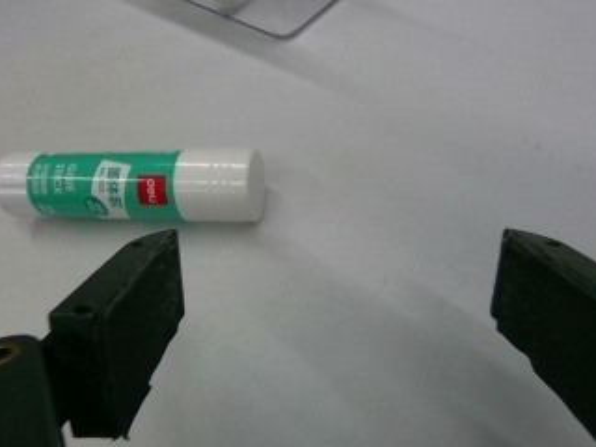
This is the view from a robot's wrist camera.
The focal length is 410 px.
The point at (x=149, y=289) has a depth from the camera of 77 millimeters.
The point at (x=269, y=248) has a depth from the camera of 143 millimeters.
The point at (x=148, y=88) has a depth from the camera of 199 millimeters.
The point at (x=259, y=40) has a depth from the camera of 209 millimeters.
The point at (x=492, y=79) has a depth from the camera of 173 millimeters.
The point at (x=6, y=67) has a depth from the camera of 225 millimeters.
